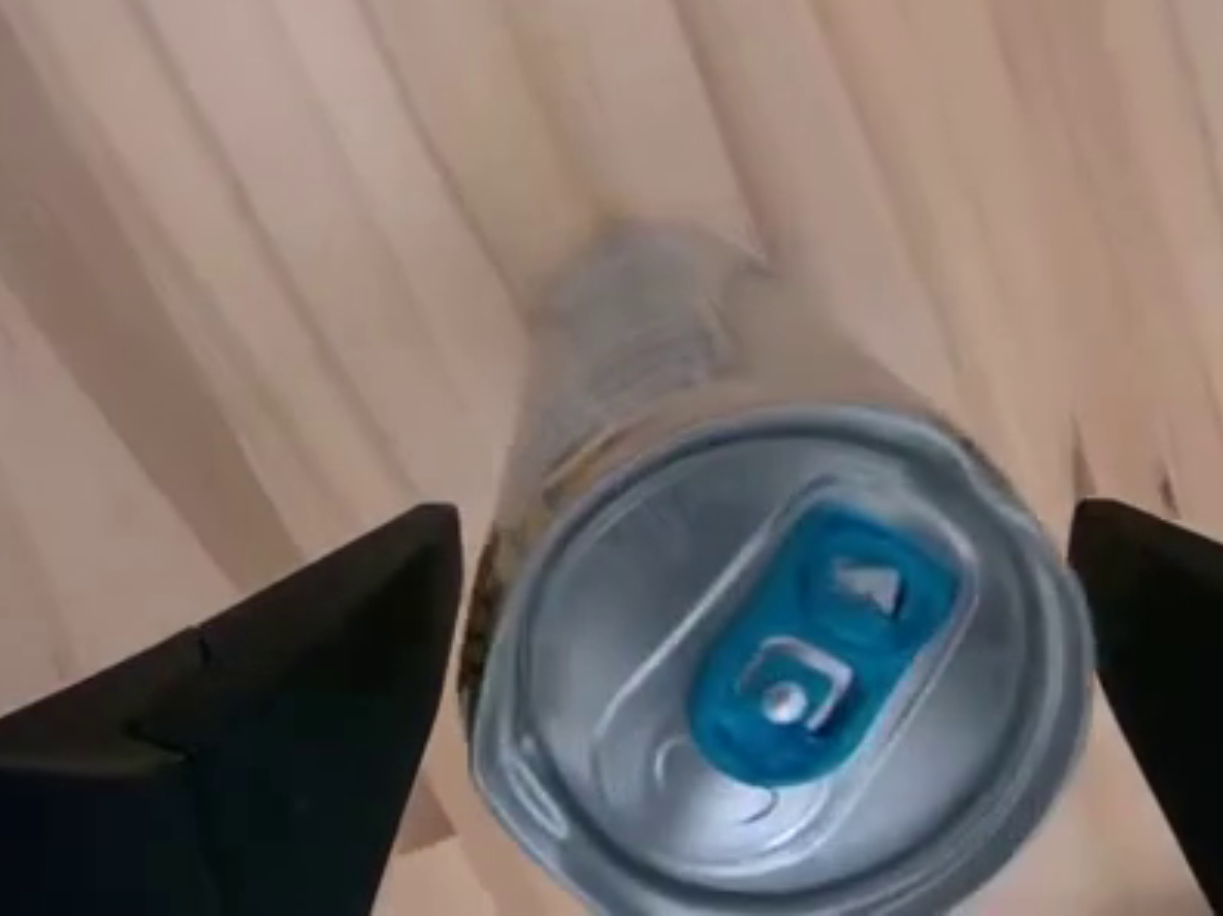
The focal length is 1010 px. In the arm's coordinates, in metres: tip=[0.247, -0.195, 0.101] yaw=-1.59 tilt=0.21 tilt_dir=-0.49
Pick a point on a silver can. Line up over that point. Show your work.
Silver can: pixel (775, 679)
Going straight down, the gripper lands at: (783, 534)
Offset right in the image ~ -0.005 m
Offset up in the image ~ -0.004 m
Image right, in the arm's axes = (cos(yaw), sin(yaw)) = (cos(-1.59), sin(-1.59)) = (-0.019, -1.000)
Image up, in the arm's axes = (-sin(yaw), cos(yaw)) = (1.000, -0.019)
Move = offset right * image right + offset up * image up = -0.005 * (-0.019, -1.000) + (-0.004) * (1.000, -0.019) = (-0.004, 0.005) m
Target = tip + move = (0.247, -0.195) + (-0.004, 0.005) = (0.243, -0.190) m
Distance to move = sqrt((-0.004)**2 + 0.005**2) = 0.006 m
Lined up to begin with (within 0.02 m)? 0.006 < 0.02, so yes
